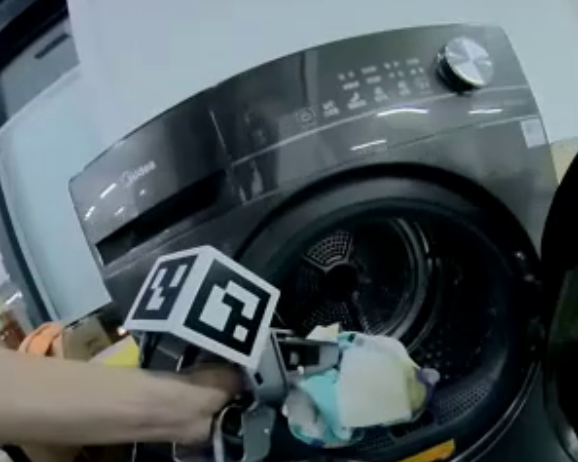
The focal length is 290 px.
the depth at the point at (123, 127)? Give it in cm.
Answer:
The camera depth at the point at (123, 127) is 110.3cm.
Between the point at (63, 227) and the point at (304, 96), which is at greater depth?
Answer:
Checking the point at (63, 227) against the point at (304, 96), the farther from the camera turns out to be the point at (63, 227).
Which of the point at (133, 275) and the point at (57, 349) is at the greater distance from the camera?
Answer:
Of the point at (133, 275) and the point at (57, 349), the camera is farther from the point at (57, 349).
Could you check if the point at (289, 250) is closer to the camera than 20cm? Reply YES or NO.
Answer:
NO.
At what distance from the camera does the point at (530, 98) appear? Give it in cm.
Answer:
The point at (530, 98) lies at roughly 31.7cm from the camera.
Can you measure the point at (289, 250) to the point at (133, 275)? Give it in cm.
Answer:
The actual distance between the point at (289, 250) and the point at (133, 275) is close to 18.4cm.
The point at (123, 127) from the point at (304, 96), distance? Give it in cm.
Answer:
Going straight from the point at (123, 127) to the point at (304, 96) covers 105.0cm.
